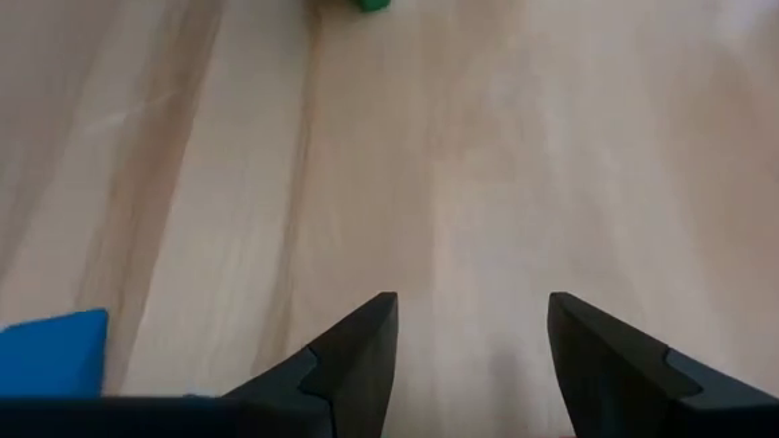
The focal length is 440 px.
> how do i move the hand so it points straight at the blue slab, left/right and up/down
Roughly is fine.
Left by 12 centimetres / down by 2 centimetres.
> What depth does the camera see the blue slab at? Roughly is fine.
12 centimetres.
